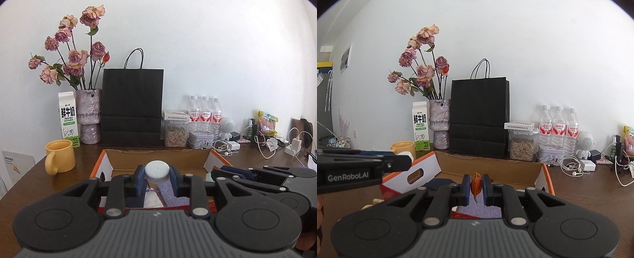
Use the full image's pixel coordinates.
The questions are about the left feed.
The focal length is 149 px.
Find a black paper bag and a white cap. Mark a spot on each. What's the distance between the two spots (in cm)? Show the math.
Black paper bag: at (132, 105), depth ≈ 59.0 cm
White cap: at (157, 168), depth ≈ 13.1 cm
Offset across the image ≈ 17.5 cm
Depth offset = 59.0 − 13.1 = 45.9 cm
Straight-line distance = √(offset across the image² + depth offset²) = √(17.5² + 45.9²) = 49.1 cm
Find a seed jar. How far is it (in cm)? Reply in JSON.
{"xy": [176, 133], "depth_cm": 62.8}
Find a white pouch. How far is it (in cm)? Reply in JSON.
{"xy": [152, 199], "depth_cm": 30.4}
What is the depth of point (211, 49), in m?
0.65
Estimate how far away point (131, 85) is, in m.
0.57
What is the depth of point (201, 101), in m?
0.70
